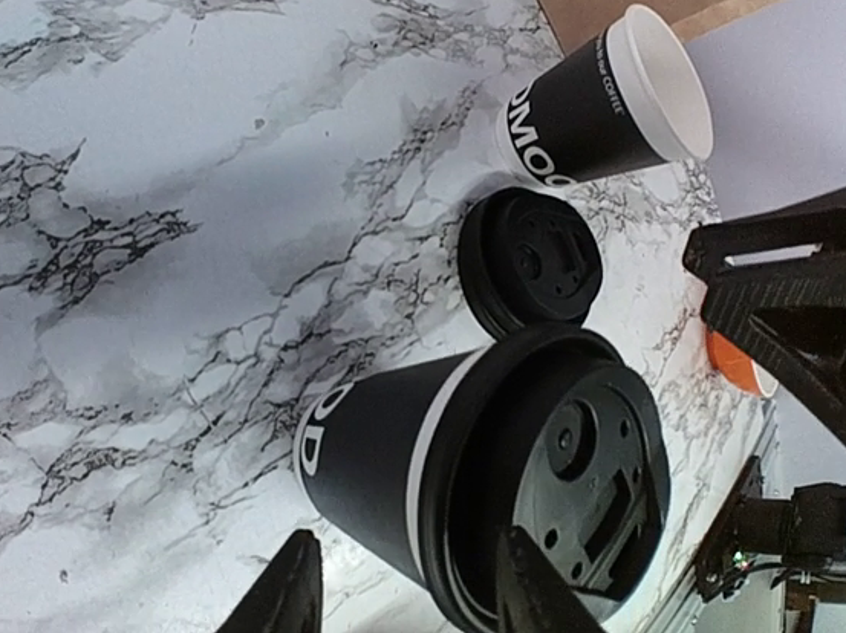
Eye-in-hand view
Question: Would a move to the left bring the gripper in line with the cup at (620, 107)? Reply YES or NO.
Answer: NO.

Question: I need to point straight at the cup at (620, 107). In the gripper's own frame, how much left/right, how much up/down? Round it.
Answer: Right by 0.10 meters, then up by 0.07 meters.

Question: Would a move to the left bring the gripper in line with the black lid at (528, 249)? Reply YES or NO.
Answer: NO.

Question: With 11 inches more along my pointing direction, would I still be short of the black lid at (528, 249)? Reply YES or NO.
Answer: NO.

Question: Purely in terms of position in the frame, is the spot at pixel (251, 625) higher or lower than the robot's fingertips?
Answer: Lower.

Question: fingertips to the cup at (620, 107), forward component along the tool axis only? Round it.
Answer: About 0.18 meters.

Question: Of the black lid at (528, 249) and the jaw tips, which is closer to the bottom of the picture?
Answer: The jaw tips.

